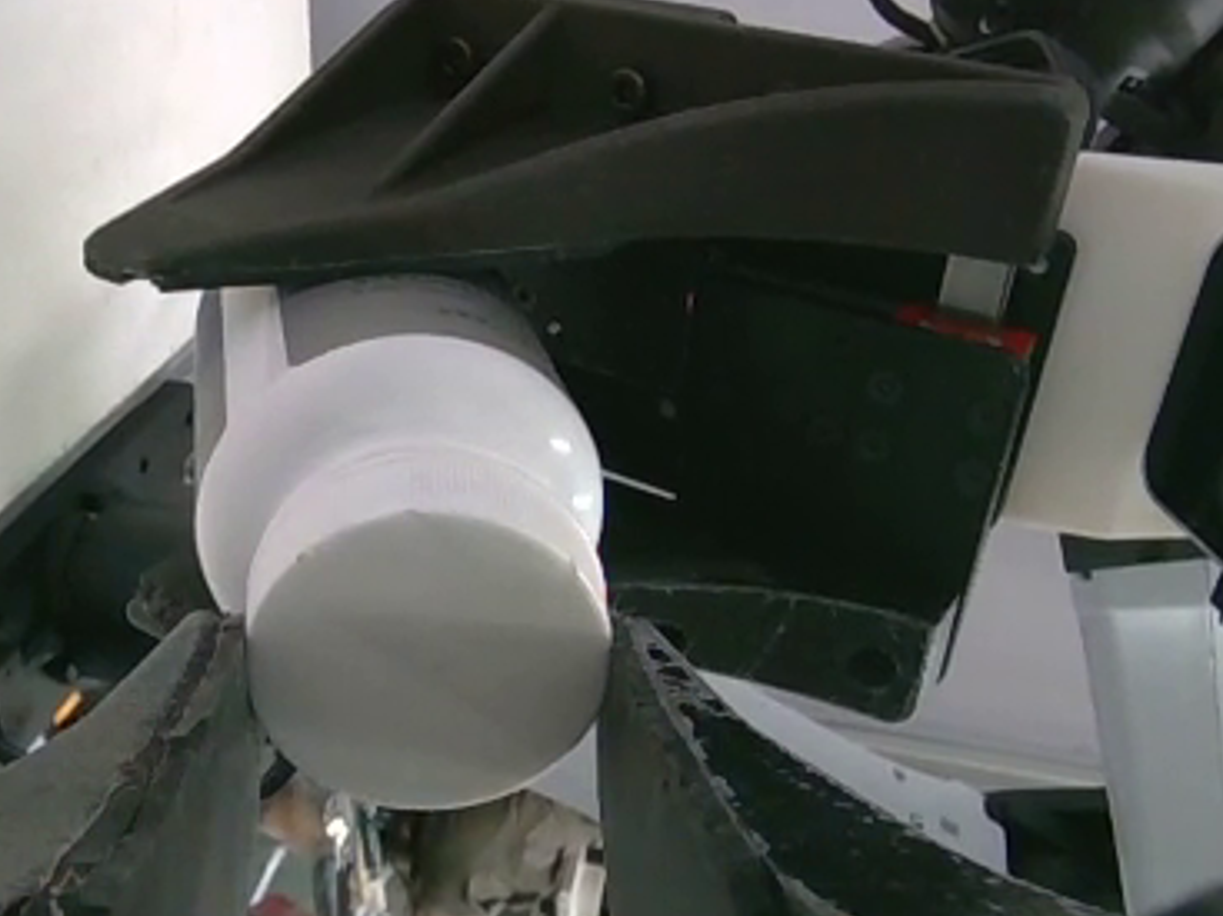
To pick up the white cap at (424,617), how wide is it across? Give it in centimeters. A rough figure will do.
About 4 centimeters.
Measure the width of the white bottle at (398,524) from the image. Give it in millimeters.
About 47 millimeters.
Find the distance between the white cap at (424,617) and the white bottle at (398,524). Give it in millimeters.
About 11 millimeters.
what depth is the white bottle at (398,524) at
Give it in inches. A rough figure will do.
About 5 inches.
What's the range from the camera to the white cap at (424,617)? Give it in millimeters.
About 133 millimeters.
